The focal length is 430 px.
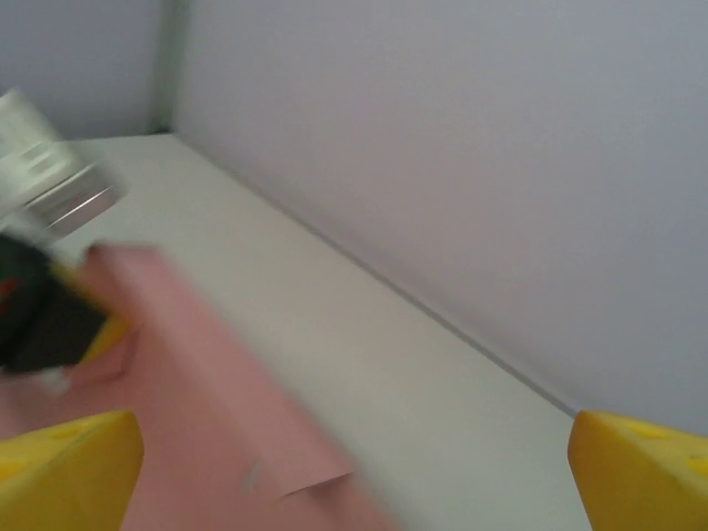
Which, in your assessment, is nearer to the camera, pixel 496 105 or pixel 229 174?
pixel 496 105

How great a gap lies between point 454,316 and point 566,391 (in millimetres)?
186

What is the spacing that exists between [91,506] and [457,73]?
1.915ft

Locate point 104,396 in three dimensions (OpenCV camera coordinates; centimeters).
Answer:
(-16.9, 8.8, 28.7)

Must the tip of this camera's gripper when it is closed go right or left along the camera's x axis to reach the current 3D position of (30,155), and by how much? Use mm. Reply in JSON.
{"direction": "left", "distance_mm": 152}

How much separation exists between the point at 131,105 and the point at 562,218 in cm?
76.6

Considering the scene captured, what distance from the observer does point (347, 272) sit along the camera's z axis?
66.6cm

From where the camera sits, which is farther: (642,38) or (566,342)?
(566,342)

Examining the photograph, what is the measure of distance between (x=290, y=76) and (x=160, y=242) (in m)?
0.333

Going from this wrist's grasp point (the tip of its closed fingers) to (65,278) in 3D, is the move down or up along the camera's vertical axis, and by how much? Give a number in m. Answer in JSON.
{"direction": "up", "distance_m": 0.028}

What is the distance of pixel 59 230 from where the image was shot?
0.212m

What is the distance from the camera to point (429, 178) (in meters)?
0.616

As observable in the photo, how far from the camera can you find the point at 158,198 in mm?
644

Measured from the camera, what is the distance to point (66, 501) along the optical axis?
2.78 inches

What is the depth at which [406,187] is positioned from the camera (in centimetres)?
64.0

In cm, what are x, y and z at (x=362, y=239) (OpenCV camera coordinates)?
(1.0, -4.1, 71.1)

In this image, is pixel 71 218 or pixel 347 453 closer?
pixel 71 218

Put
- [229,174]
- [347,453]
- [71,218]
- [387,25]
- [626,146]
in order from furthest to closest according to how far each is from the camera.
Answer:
[229,174] → [387,25] → [626,146] → [347,453] → [71,218]

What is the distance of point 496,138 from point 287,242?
1.105ft

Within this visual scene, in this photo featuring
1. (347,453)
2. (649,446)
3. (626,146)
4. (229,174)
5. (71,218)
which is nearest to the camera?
(649,446)

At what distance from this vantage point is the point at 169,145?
2.589ft

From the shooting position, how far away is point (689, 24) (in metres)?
0.425

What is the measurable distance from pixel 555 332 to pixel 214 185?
0.582 meters

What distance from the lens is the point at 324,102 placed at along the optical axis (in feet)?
2.193

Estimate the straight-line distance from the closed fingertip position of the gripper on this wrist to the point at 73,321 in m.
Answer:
0.216

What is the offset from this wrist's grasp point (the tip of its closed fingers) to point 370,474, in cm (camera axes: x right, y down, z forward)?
(1.2, 16.4, 31.7)

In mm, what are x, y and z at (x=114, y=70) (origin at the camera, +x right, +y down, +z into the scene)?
(-419, -337, 741)
